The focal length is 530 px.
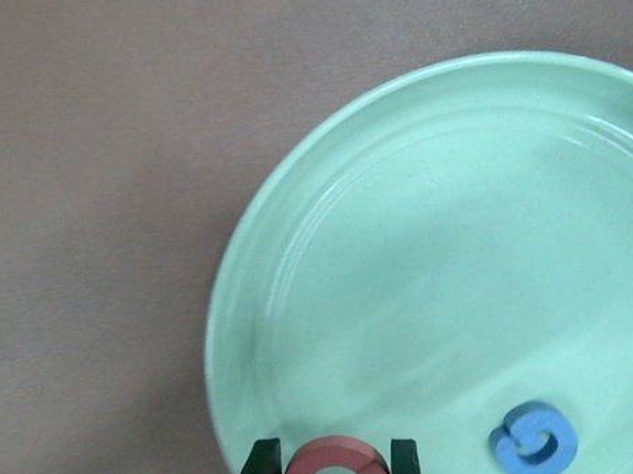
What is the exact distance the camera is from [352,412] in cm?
19.7

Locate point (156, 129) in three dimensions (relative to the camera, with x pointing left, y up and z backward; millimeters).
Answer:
(54, 36, -189)

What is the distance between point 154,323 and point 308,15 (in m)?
0.120

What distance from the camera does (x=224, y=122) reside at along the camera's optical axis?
0.188 m

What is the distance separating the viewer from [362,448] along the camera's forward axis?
0.472 feet

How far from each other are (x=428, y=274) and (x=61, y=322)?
0.134 meters

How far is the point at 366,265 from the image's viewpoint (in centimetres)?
18.8

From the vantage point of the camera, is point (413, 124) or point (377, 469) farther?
point (413, 124)

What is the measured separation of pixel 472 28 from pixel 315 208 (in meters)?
0.081

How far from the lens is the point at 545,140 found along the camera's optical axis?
0.584 ft

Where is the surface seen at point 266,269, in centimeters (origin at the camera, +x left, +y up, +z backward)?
(1.7, -1.1, -18.2)

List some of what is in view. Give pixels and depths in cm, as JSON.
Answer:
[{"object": "mint green plate", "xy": [504, 217], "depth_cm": 18.4}]

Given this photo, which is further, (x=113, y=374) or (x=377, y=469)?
(x=113, y=374)

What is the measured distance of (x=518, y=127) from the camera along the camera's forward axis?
177 mm

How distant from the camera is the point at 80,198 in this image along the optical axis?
19.3cm

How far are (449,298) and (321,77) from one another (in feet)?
0.293

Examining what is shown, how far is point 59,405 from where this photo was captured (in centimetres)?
20.5

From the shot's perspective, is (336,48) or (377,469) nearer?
(377,469)
